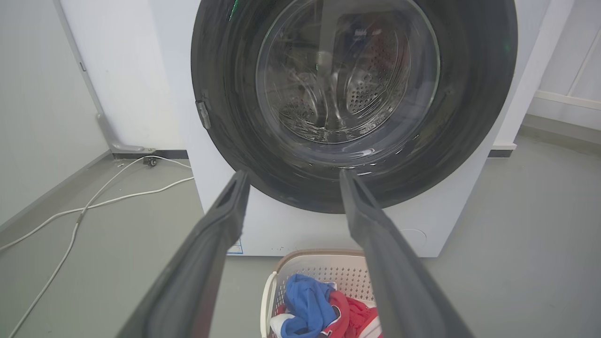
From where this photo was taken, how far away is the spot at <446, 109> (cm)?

approx. 37.7 cm

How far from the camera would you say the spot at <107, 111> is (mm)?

approx. 1047 mm

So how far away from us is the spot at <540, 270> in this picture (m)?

approx. 0.597 m

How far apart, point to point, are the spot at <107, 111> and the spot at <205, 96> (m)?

approx. 1.010 m

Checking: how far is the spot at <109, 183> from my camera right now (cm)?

approx. 99.8 cm

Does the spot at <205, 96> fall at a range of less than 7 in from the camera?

no

